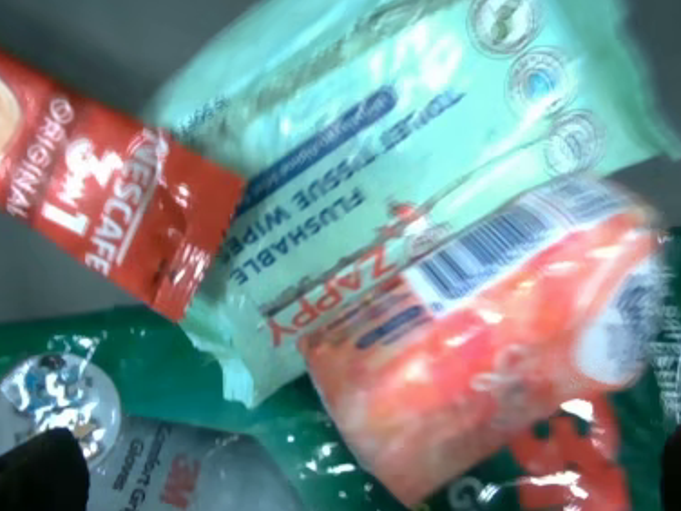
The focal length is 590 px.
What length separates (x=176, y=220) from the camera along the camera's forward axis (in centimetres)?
11.9

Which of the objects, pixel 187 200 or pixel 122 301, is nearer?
pixel 187 200

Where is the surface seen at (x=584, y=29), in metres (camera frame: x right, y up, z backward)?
(0.054, 0.050, -0.127)

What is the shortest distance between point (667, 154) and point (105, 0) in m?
0.148

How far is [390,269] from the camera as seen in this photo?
13.2 centimetres

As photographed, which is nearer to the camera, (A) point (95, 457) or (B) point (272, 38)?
(B) point (272, 38)

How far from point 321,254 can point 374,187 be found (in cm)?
1.9

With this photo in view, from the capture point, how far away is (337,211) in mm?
129

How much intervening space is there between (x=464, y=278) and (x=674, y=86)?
8.3cm

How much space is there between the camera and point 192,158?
11.7cm

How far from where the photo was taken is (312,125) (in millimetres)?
125

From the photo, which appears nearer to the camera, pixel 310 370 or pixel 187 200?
pixel 187 200

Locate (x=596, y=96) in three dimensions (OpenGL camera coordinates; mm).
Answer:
(58, 36, -130)

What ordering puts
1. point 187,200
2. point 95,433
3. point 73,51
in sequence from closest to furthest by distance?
point 187,200 → point 73,51 → point 95,433

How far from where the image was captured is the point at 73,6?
0.137 metres

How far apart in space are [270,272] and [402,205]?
0.108 ft

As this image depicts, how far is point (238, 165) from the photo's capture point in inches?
4.92

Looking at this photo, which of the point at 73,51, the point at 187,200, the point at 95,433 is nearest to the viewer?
the point at 187,200

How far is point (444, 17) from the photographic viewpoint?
0.398ft

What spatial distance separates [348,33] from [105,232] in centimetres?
6.4

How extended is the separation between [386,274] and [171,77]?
2.77 inches

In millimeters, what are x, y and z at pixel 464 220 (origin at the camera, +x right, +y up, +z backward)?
(28, 8, -131)

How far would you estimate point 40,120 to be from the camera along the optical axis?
0.381 ft
